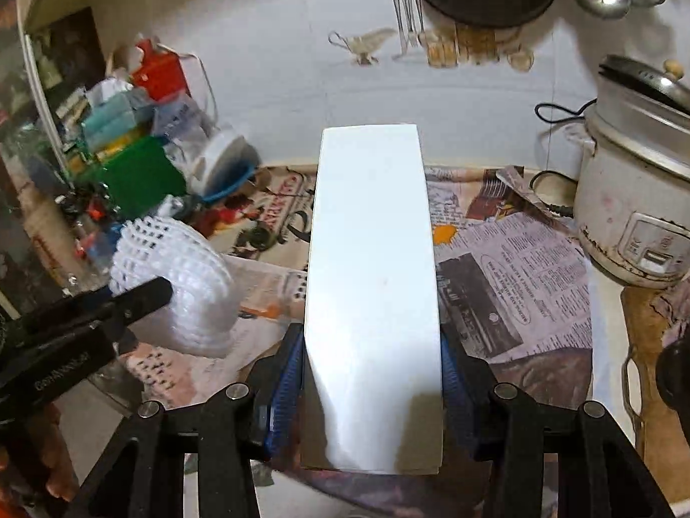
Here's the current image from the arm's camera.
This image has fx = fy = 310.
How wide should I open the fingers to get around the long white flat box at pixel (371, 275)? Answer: Around 4.9 cm, I'd say.
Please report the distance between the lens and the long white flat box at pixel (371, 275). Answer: It's roughly 11.6 cm from the lens.
